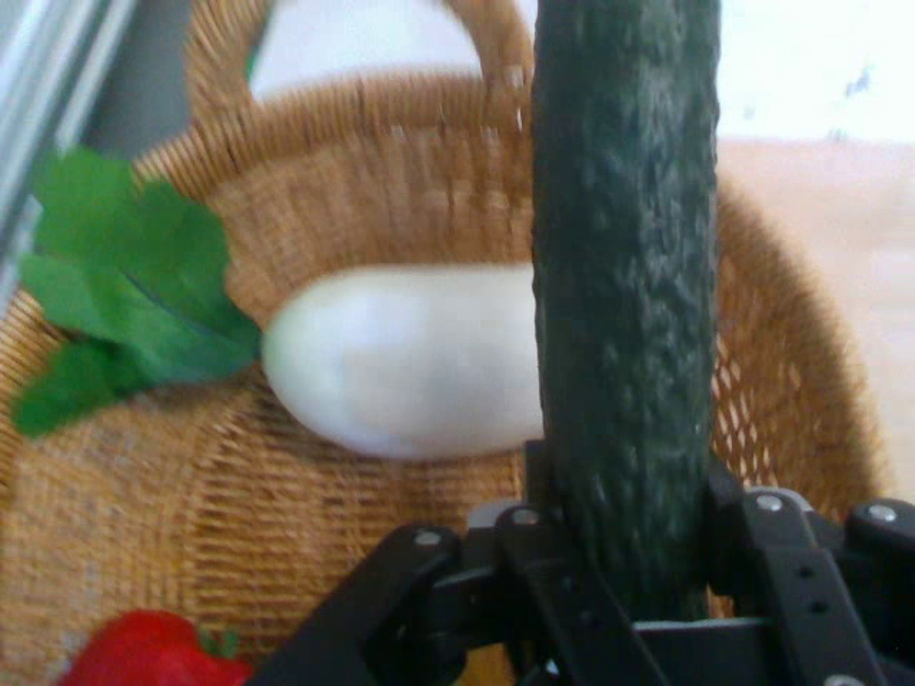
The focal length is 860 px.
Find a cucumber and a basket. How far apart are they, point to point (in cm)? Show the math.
Cucumber: pixel (625, 286), depth ~ 13.2 cm
Basket: pixel (356, 216), depth ~ 32.0 cm
Offset in the image plane ~ 7.4 cm
Depth offset = 32.0 - 13.2 = 18.8 cm
Straight-line distance = sqrt(offset in the image plane**2 + depth offset**2) = sqrt(7.4**2 + 18.8**2) = 20.2 cm
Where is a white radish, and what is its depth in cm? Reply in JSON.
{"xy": [406, 358], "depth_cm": 25.9}
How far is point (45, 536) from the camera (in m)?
0.28
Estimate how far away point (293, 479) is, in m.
0.31
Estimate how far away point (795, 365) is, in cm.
25.3
